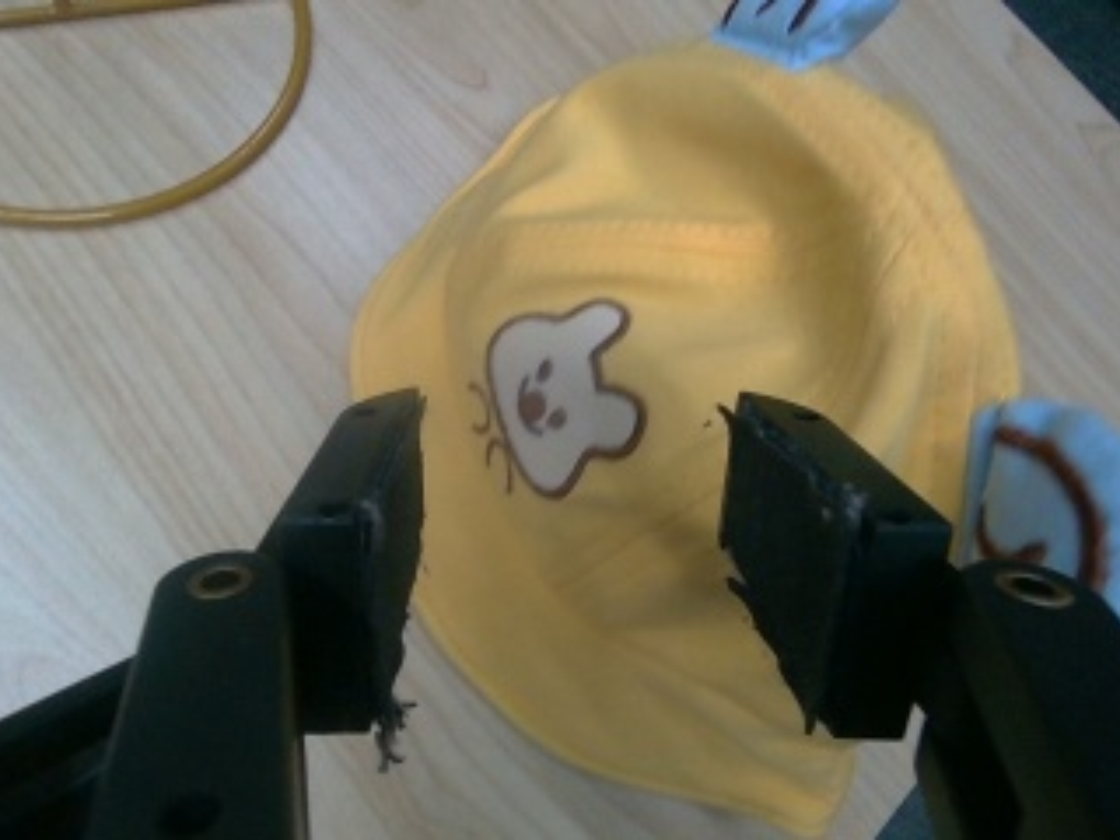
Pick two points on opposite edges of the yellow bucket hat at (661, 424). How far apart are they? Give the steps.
True size ≈ 17.9 cm
Edge pixels: (522, 725), (825, 70)
Apparent size = √((825 - 522)² + (725 - 70)²) = 722 px
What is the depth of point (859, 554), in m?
0.072
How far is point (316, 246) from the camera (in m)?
0.249
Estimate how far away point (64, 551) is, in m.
0.208
